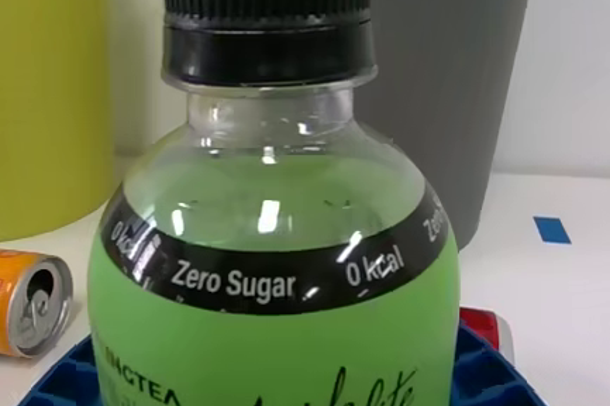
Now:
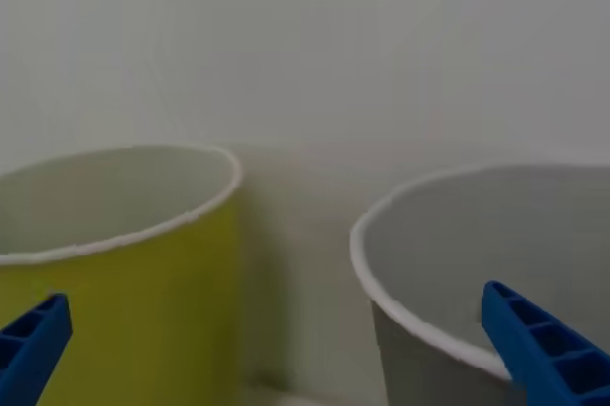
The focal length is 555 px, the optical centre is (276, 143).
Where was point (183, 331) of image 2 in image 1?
[72, 24]
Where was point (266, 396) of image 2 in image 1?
[129, 161]
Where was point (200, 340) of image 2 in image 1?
[84, 42]
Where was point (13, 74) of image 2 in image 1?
out of view
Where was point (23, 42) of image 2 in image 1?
out of view
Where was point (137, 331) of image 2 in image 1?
[33, 7]
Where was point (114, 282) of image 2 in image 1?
out of view
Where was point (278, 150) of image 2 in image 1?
out of view
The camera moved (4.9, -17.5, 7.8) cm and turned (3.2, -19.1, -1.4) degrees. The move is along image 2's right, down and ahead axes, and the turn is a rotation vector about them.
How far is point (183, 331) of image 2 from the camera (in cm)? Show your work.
Same point in image 1: (72, 24)
Lens distortion: small
Without the rotation = (72, 24) rotated by (-3.2, 19.1, 1.4) degrees = (269, 60)
Parallax in y = 60 - 331 = -271 px
Pixels from centre = 60 - 143 = -83 px
Depth = (focal length * move down - pixels from centre * move ahead) / parallax = (555 * (-17.5) - (-83) * 7.8) / (-271) = (-9712.5 - (-647.4)) / (-271) = -9065.1 / (-271) = 33.5 cm
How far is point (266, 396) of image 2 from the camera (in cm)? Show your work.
Same point in image 1: (129, 161)
Lens distortion: small
Without the rotation = (129, 161) rotated by (-3.2, 19.1, 1.4) degrees = (316, 190)
Parallax in y = 190 - 396 = -206 px
Pixels from centre = 190 - 143 = 47 px
Depth = (focal length * move down - pixels from centre * move ahead) / parallax = (555 * (-17.5) - 47 * 7.8) / (-206) = (-9712.5 - 366.6) / (-206) = -10079.1 / (-206) = 48.9 cm
